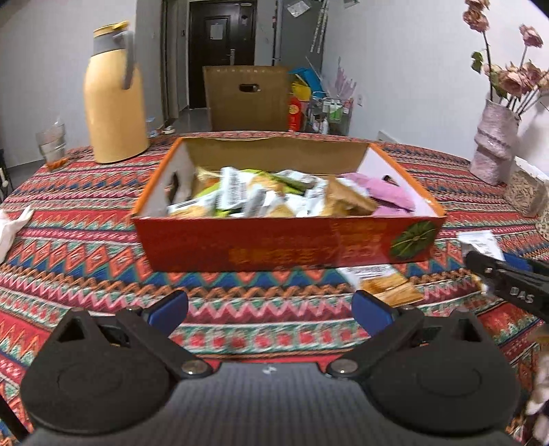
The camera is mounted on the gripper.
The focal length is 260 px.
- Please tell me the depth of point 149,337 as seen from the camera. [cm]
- 7.1 cm
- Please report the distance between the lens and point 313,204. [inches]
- 10.7 in
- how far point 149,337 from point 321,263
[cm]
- 21.1 cm
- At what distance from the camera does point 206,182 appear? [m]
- 0.346 m
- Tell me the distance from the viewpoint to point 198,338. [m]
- 0.194 m
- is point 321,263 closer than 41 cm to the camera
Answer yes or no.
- yes
